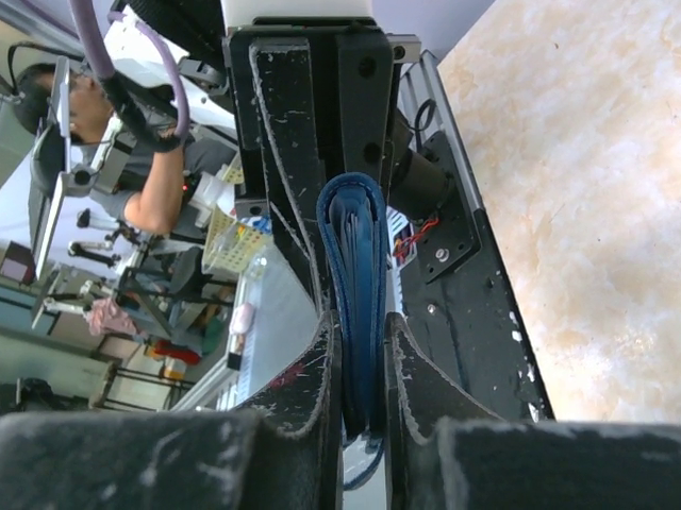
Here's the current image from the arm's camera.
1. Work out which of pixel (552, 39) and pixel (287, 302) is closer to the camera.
Pixel (552, 39)
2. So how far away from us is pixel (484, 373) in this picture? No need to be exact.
14 inches
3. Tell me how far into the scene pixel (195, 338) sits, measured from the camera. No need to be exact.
151 inches
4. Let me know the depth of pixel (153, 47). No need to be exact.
16 inches
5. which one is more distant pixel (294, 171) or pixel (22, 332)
Pixel (22, 332)
